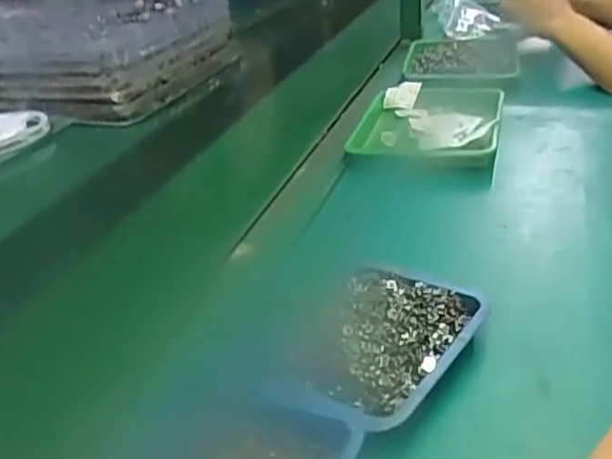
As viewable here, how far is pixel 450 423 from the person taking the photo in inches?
16.75

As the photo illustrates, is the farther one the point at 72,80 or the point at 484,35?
the point at 484,35

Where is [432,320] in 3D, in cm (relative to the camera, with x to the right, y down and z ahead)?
(8.4, 6.1, 43.2)

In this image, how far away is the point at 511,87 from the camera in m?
0.947

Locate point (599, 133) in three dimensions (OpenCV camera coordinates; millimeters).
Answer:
(341, -112, 761)

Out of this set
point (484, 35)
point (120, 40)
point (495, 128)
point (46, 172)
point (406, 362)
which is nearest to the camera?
point (406, 362)

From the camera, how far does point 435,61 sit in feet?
3.278

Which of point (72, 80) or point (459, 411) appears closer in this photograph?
point (459, 411)

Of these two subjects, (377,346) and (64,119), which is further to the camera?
(64,119)

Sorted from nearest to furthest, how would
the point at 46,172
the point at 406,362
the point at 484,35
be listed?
the point at 406,362, the point at 46,172, the point at 484,35

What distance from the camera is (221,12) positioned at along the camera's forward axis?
1194 millimetres

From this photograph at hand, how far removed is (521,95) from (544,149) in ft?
0.817

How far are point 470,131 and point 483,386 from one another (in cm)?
42.5

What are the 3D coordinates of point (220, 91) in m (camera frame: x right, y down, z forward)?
(-0.159, -0.257, 1.198)

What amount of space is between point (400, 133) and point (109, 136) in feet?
1.495

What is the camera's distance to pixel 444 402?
1.409 feet

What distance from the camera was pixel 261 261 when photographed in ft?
1.966

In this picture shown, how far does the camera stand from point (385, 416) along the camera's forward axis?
37.2 cm

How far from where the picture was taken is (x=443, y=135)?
2.528ft

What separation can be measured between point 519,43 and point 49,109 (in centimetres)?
80.5

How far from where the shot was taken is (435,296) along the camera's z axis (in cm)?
45.8

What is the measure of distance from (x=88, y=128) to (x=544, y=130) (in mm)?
644

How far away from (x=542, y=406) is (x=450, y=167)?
0.307 metres
